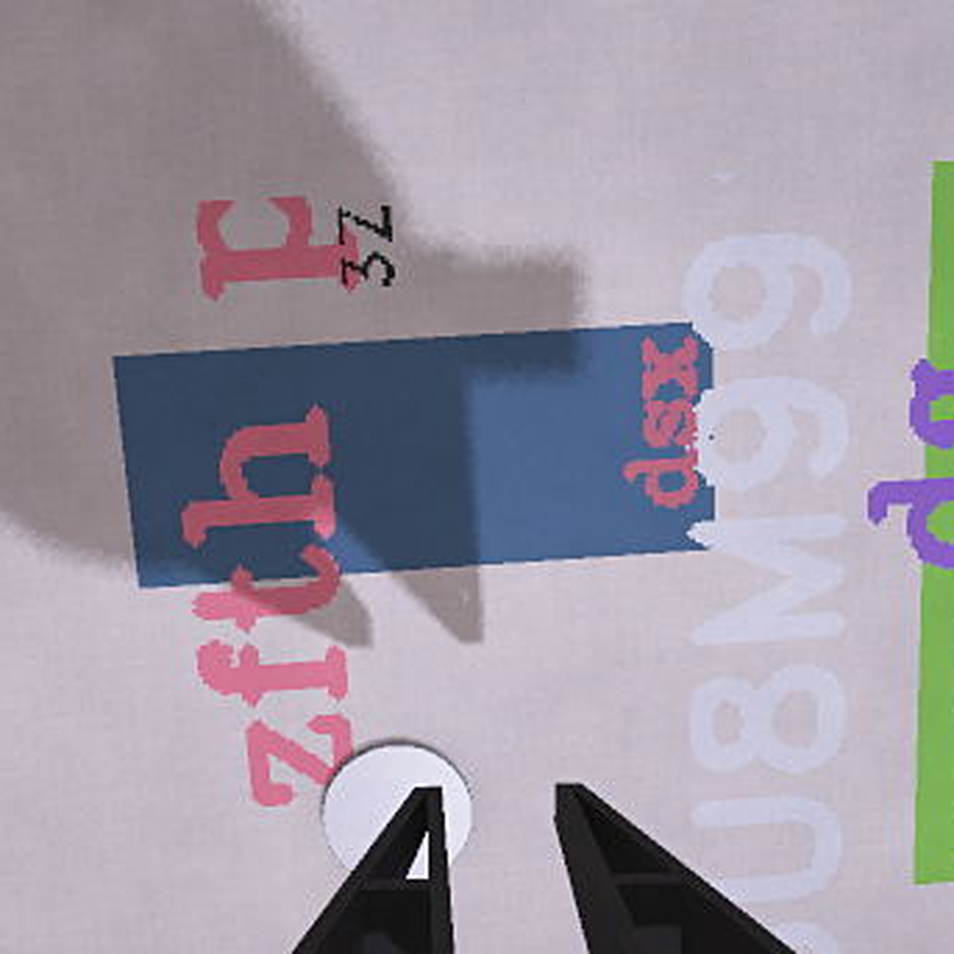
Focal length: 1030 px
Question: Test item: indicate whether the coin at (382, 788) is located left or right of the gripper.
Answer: left

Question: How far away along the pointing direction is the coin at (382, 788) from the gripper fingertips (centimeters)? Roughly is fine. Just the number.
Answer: 4

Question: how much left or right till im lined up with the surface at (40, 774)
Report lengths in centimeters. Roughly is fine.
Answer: left by 7

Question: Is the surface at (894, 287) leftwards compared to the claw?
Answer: No

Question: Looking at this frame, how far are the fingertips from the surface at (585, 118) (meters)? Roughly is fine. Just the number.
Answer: 0.10

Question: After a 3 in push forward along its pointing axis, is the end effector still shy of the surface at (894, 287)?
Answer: No

